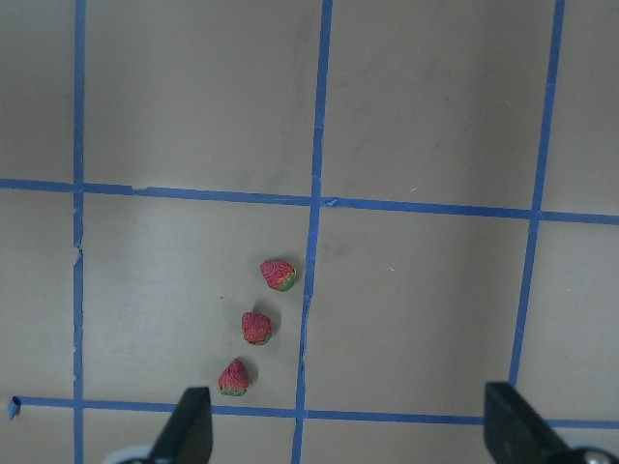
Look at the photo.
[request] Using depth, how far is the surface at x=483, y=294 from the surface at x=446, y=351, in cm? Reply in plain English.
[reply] That's roughly 7.5 cm.
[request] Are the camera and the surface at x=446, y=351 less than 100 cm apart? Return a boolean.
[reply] True
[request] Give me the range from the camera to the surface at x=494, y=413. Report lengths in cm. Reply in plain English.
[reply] It's about 13.7 cm away.
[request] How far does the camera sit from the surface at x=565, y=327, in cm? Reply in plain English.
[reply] About 49.9 cm.
